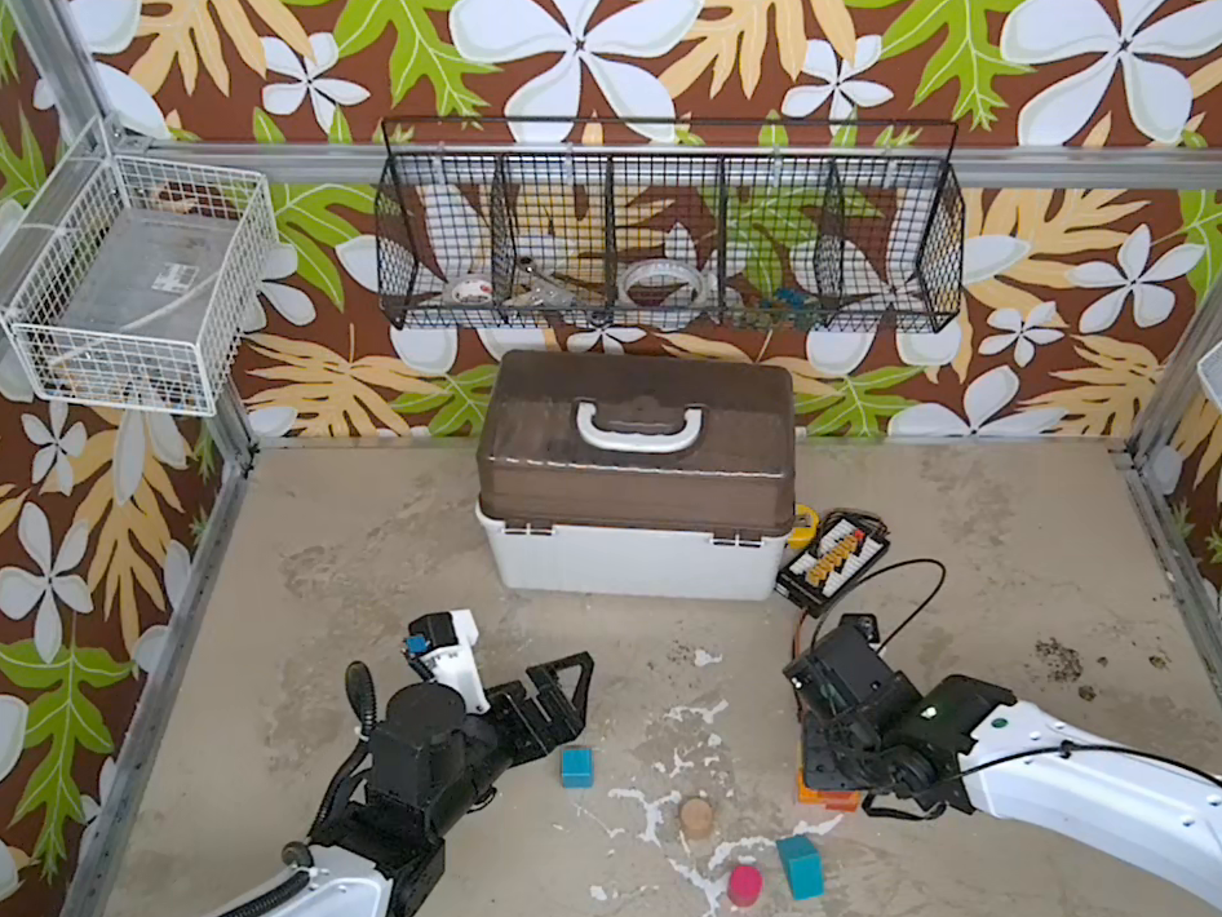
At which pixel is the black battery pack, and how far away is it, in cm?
(848, 544), 110.1 cm
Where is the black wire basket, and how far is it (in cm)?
(508, 234), 99.6 cm
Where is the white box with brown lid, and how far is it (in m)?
(597, 473), 0.913 m
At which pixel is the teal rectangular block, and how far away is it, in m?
(802, 864), 0.875 m
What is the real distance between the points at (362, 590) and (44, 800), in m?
0.361
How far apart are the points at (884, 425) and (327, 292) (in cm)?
71.5
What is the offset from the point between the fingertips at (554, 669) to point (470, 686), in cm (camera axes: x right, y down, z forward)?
-6.0, 0.2, -8.8
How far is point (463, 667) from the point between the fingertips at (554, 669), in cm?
10.8
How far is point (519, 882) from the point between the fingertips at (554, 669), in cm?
20.3
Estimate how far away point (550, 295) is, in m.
0.969
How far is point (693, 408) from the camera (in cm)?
96.0
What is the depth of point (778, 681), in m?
1.013
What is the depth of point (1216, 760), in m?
0.960
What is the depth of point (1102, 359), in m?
1.173
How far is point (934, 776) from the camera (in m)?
0.617
